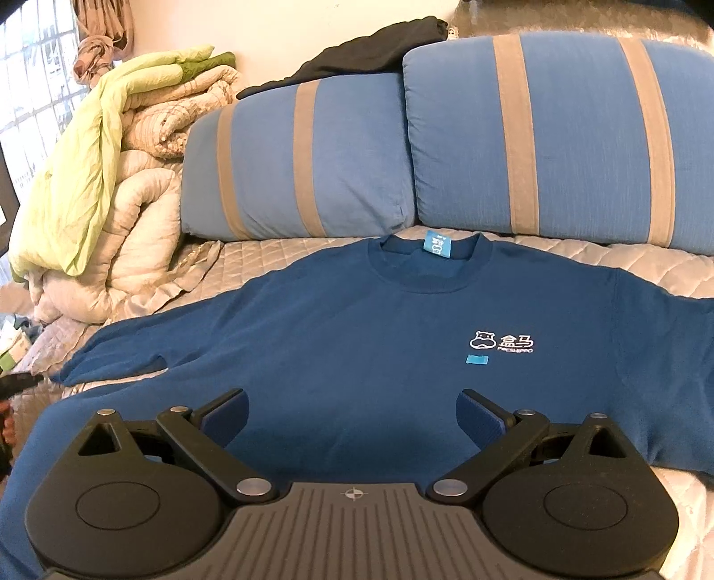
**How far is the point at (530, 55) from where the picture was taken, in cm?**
Approximately 32.5 centimeters

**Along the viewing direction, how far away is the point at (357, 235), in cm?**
Approximately 60.0 centimeters

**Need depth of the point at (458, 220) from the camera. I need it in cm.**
Approximately 50.0 centimeters

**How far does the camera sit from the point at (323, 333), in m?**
Approximately 0.373 meters

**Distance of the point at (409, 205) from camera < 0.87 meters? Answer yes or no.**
Yes

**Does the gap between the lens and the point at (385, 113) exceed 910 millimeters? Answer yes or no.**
No

